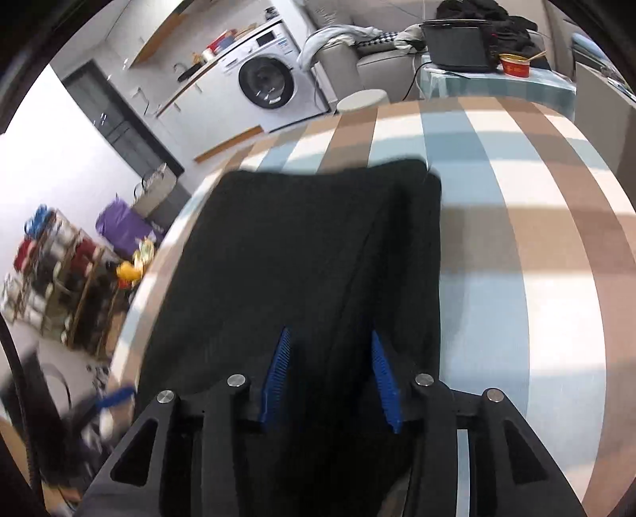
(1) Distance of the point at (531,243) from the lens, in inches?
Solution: roughly 5.6in
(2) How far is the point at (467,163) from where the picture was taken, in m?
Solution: roughly 0.207m
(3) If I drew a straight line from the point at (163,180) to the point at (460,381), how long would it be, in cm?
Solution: roughly 177.2cm
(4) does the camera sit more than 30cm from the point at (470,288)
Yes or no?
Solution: no
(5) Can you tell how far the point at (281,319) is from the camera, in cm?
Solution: roughly 16.2cm
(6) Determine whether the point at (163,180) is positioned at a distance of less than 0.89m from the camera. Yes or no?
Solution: no
